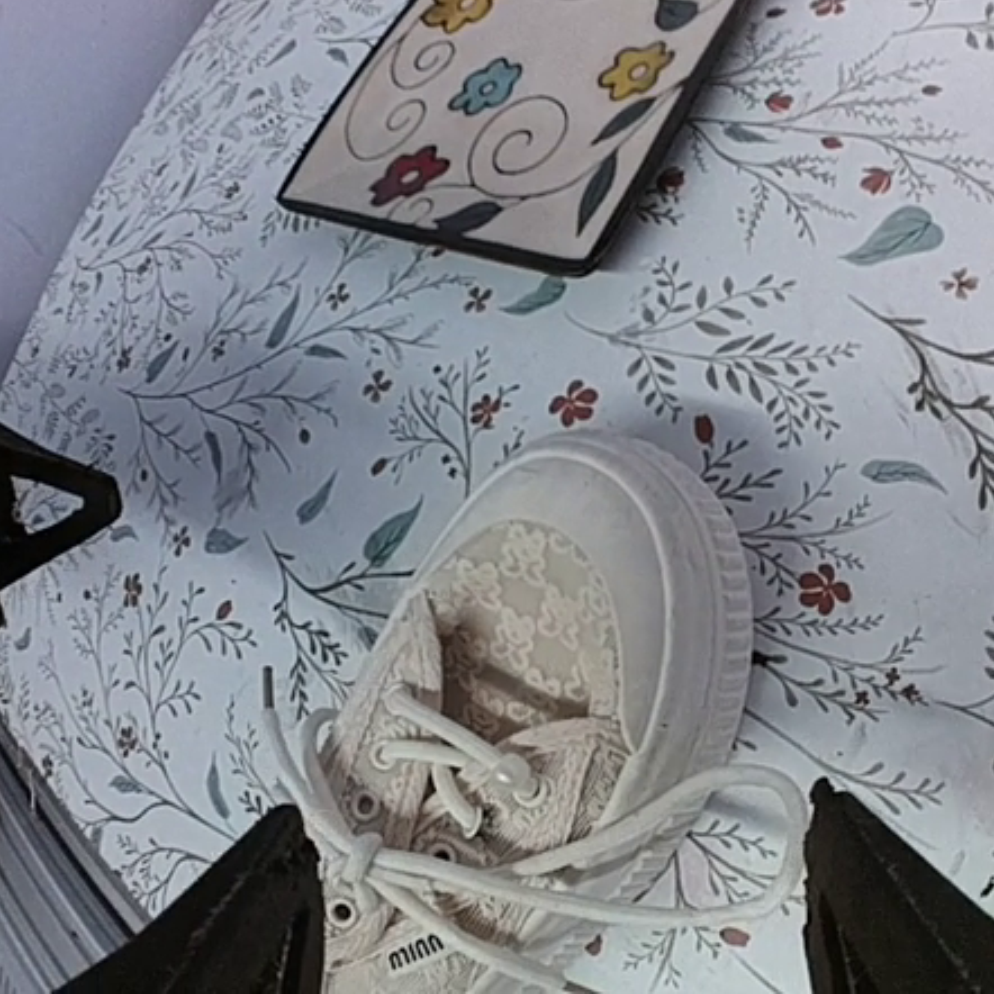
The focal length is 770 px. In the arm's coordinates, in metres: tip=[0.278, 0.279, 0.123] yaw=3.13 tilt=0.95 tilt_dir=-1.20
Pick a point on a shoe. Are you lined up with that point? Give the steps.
Shoe: at (516, 767)
Where the gripper would land if lowered straight down: (762, 792)
Error right in the image ≈ -0.045 m
Error up in the image ≈ 0.010 m
Image right, in the arm's axes = (cos(yaw), sin(yaw)) = (cos(3.13), sin(3.13)) = (-1.000, 0.012)
Image up, in the arm's axes = (-sin(yaw), cos(yaw)) = (-0.012, -1.000)
Move = error right × image right + error up × image up = -0.045 × (-1.000, 0.012) + 0.010 × (-0.012, -1.000) = (0.045, -0.011) m
Goal = tip + move = (0.278, 0.279) + (0.045, -0.011) = (0.323, 0.268) m
Length of the move = √(0.045² + (-0.011)²) = 0.046 m
Lined up (within 0.02 m)? 0.046 ≥ 0.02, so no
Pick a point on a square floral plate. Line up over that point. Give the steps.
Square floral plate: at (511, 115)
Where the gripper would land if lowered straight down: (762, 792)
Error right in the image ≈ -0.071 m
Error up in the image ≈ 0.271 m
Image right, in the arm's axes = (cos(yaw), sin(yaw)) = (cos(3.13), sin(3.13)) = (-1.000, 0.012)
Image up, in the arm's axes = (-sin(yaw), cos(yaw)) = (-0.012, -1.000)
Move = error right × image right + error up × image up = -0.071 × (-1.000, 0.012) + 0.271 × (-0.012, -1.000) = (0.068, -0.272) m
Goal = tip + move = (0.278, 0.279) + (0.068, -0.272) = (0.346, 0.007) m
Length of the move = √(0.068² + (-0.272)²) = 0.280 m
Lined up already (within 0.02 m)? 0.280 ≥ 0.02, so no
